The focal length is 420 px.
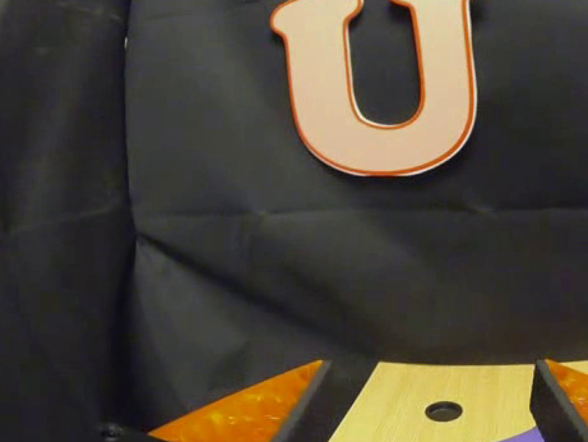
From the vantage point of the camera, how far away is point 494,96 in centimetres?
45.9

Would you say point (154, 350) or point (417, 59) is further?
point (154, 350)

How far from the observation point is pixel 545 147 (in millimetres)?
446

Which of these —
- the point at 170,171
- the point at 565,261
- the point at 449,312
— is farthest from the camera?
the point at 170,171

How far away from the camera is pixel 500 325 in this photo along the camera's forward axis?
59.3cm

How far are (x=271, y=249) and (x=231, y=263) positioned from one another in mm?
95

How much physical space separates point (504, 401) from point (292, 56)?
2.304ft

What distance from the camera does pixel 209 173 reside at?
72.2cm

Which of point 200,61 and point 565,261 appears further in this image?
point 200,61

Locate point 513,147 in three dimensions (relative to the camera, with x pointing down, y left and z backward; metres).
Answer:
(-0.110, -0.284, -0.469)

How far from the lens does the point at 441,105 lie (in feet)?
1.634

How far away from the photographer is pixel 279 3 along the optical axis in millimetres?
598

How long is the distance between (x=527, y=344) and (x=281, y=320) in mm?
459

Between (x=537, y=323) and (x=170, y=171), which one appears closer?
(x=537, y=323)

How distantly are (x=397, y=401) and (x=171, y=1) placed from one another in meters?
0.909

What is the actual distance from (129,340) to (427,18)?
2.676 ft

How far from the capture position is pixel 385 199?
59.8 cm

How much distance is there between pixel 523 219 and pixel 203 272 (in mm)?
585

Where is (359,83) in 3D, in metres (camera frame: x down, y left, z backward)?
(-0.228, -0.087, -0.564)

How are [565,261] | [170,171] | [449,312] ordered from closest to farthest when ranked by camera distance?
[565,261]
[449,312]
[170,171]

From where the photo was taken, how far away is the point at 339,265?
671 millimetres

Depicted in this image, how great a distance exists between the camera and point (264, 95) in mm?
654

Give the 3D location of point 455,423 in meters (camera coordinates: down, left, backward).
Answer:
(0.345, -0.209, -0.500)
